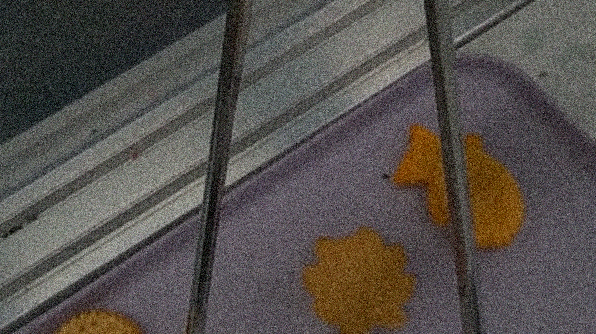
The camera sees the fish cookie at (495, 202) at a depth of 246 mm.
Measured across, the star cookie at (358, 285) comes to 39 mm.
